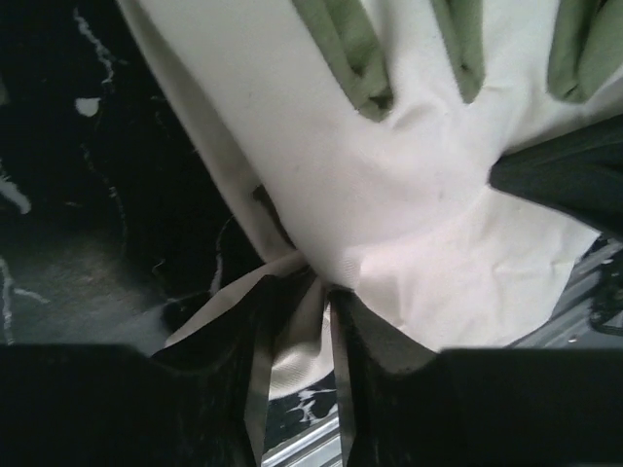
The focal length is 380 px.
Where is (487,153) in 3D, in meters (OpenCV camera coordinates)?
(0.076, -0.035, 0.158)

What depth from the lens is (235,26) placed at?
10.2 cm

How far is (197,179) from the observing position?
0.127 metres

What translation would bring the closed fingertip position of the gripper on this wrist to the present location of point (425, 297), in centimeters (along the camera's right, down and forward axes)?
(5.9, 1.0, 3.4)

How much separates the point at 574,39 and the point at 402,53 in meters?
0.086

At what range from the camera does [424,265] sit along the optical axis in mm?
173

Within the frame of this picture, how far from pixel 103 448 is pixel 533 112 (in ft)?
0.621

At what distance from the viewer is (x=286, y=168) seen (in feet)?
0.412

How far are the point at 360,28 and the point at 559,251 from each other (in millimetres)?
179

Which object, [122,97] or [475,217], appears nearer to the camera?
[122,97]

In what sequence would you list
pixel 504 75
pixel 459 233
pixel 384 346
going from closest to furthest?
1. pixel 384 346
2. pixel 504 75
3. pixel 459 233

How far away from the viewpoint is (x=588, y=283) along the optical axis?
11.76 inches

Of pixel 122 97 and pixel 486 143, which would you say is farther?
pixel 486 143

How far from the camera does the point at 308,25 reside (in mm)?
109

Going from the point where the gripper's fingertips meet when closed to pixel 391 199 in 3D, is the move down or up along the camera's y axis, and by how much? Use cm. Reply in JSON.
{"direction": "up", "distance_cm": 3.3}

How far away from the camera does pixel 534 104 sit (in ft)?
0.530

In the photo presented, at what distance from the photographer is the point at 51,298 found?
12.4 cm

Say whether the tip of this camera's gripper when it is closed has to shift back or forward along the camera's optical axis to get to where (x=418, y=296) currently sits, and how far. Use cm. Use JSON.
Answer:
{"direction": "forward", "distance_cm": 3.1}

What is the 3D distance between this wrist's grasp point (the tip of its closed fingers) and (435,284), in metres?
0.072

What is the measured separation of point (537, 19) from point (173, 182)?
151mm

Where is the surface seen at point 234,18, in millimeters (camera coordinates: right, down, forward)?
(-19, -58, 101)

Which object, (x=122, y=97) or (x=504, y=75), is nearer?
(x=122, y=97)

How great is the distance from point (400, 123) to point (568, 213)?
68mm

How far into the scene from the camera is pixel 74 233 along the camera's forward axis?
11.8 cm

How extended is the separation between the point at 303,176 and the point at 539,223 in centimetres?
14.3

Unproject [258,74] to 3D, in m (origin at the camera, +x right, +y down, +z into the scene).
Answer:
(-0.013, -0.047, 0.110)

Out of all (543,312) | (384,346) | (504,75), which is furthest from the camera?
(543,312)
